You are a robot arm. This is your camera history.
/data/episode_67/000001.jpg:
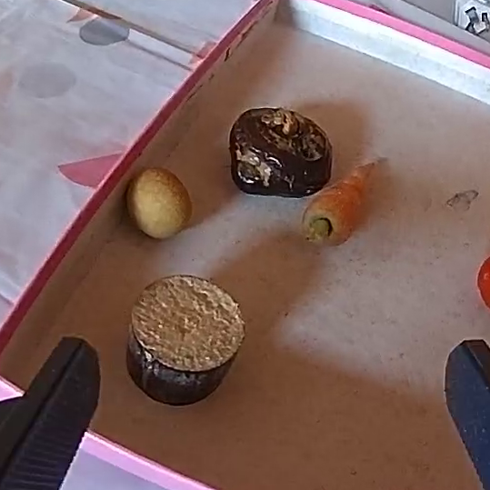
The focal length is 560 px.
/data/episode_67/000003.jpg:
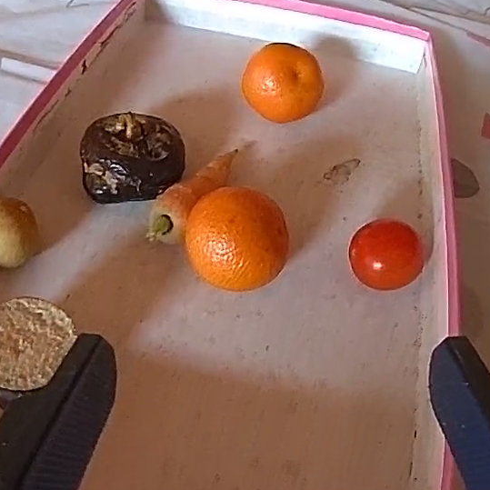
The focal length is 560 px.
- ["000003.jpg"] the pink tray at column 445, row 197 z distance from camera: 0.226 meters
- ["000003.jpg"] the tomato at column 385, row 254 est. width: 0.030 meters
